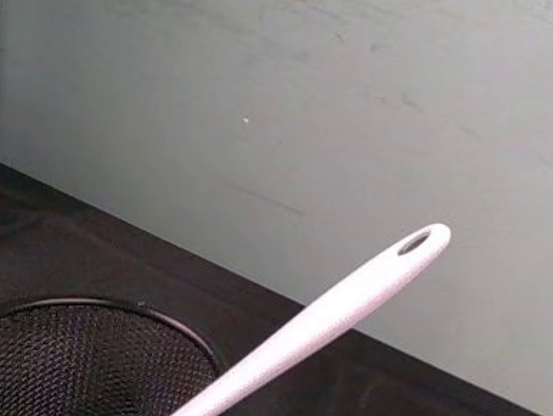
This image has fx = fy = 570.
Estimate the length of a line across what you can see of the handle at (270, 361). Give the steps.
Physical size ≈ 1.1 cm
Endpoints: (260, 346), (279, 374)
Apparent size = sqrt((279 - 260)^2 + (374 - 346)^2) = 34 px
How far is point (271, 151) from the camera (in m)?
0.75
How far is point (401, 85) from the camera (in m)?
0.67
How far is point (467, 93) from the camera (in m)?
0.65
